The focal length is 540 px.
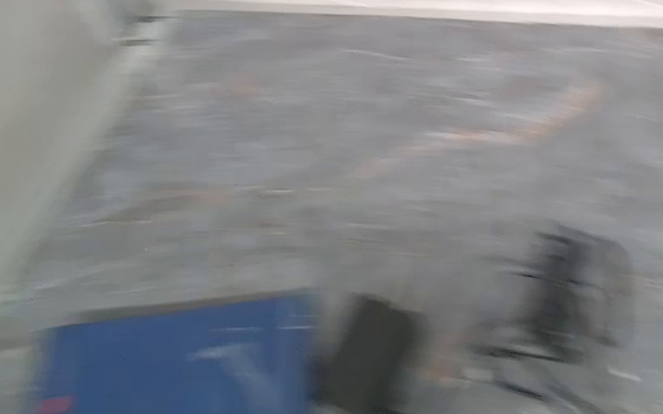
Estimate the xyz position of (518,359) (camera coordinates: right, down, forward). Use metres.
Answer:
(0.096, 0.073, 0.265)

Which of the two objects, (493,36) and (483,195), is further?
(493,36)

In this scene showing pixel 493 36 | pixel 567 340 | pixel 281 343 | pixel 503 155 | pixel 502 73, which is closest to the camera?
pixel 567 340

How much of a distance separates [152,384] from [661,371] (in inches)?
9.86

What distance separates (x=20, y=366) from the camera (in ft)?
1.097

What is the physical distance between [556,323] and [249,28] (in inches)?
13.29

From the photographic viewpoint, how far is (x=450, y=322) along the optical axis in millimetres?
287

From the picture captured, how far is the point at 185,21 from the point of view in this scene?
1.628ft

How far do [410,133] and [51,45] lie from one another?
1.010ft

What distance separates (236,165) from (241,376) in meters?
0.146

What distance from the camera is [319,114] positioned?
0.399m

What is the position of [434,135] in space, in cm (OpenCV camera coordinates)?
(7.2, -4.6, 36.3)

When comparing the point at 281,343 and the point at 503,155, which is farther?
the point at 503,155

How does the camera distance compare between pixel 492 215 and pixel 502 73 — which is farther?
pixel 502 73

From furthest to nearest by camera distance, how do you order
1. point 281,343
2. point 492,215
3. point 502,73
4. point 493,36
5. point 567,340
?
1. point 493,36
2. point 502,73
3. point 492,215
4. point 281,343
5. point 567,340

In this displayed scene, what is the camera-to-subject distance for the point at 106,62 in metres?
0.542

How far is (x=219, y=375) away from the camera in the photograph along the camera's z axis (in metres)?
0.289

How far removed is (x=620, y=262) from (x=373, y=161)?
168 millimetres

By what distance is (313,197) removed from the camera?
0.356 meters

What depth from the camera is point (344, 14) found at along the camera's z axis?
18.12 inches

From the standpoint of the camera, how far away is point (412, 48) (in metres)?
0.419

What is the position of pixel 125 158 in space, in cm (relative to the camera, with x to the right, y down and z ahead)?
(-13.3, -3.2, 41.3)

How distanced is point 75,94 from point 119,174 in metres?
0.150
